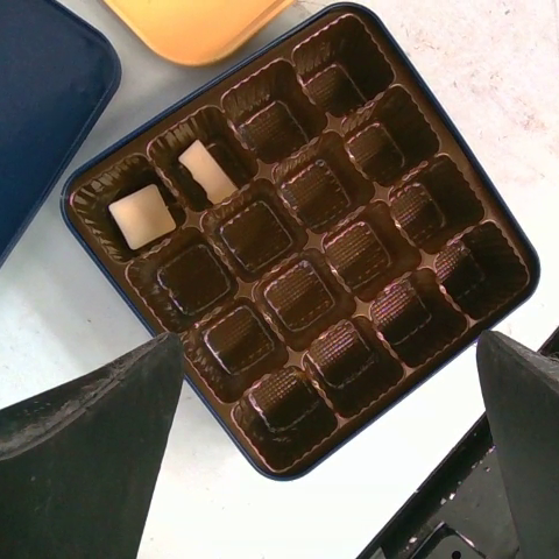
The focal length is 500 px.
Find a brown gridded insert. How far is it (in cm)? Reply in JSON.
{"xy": [324, 282], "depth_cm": 28.8}
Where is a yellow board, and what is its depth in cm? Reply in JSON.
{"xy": [193, 29], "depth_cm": 29.1}
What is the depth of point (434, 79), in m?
0.316
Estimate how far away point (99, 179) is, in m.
0.242
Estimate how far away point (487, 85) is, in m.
0.321
